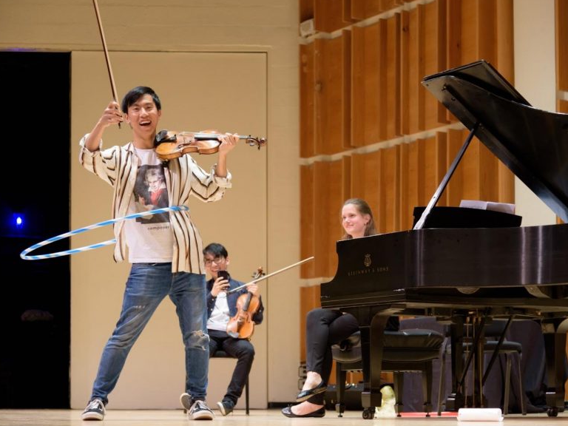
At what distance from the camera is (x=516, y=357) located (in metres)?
12.3

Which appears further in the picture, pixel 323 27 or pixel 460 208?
pixel 323 27

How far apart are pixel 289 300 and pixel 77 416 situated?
20.8 feet

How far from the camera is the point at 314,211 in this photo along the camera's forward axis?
54.6 ft

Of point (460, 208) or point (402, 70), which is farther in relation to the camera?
point (402, 70)

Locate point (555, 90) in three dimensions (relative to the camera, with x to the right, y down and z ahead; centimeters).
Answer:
(192, -86, 1331)

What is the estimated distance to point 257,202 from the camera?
17.1m

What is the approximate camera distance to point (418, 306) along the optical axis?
26.7ft

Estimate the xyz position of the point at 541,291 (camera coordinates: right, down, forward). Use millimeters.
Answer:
(1084, 328, 7936)

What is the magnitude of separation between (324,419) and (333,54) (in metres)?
7.78

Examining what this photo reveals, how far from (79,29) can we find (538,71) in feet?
16.8

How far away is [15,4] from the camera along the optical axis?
17099mm

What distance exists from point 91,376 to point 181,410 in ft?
4.65

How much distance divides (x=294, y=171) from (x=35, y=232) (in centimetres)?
262

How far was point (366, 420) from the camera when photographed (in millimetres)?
8710

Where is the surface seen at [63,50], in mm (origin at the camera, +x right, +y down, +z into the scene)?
(-1998, -1469, 17082)

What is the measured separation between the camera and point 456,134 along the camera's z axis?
1458 centimetres

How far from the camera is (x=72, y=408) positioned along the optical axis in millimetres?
16408

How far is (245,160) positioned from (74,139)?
155 centimetres

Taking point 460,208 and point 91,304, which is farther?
point 91,304

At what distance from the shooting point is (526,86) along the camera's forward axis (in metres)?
13.7
